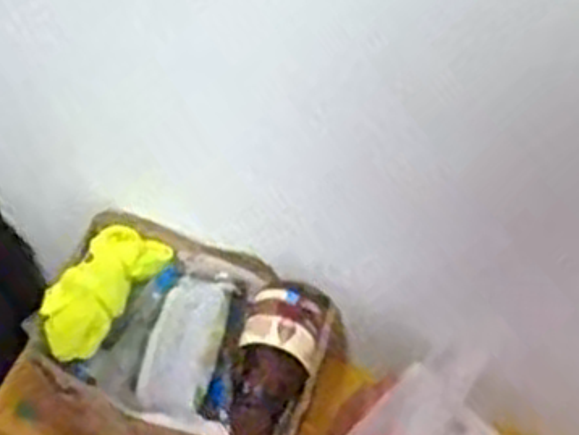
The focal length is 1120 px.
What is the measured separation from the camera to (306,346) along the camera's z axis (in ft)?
2.357

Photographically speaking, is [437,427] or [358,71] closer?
[437,427]

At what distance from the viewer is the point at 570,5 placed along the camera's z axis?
0.865 meters

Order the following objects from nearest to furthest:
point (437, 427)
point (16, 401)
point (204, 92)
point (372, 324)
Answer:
point (437, 427), point (16, 401), point (204, 92), point (372, 324)

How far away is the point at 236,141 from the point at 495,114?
0.209m

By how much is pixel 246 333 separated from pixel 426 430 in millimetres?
125

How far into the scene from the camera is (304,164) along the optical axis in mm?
902

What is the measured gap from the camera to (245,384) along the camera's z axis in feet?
2.340

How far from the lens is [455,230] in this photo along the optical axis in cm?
93.2

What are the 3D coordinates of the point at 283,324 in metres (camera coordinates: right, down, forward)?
(-0.004, 0.067, 0.707)

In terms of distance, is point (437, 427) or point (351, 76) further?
point (351, 76)

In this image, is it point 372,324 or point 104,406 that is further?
point 372,324

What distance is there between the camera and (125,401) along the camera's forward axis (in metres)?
0.716

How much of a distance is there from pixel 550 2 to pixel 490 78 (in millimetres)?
75

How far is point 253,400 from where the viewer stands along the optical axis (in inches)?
28.12

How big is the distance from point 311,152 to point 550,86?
197 millimetres

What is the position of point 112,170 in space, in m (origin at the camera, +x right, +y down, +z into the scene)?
(-0.137, -0.036, 0.859)

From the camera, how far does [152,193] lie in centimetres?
87.7

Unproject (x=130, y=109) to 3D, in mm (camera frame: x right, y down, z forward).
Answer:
(-122, -83, 849)

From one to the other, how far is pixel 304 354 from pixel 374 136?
9.67 inches

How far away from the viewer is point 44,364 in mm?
711

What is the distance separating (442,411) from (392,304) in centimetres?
25.5

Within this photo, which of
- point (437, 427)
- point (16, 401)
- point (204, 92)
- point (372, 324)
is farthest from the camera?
point (372, 324)
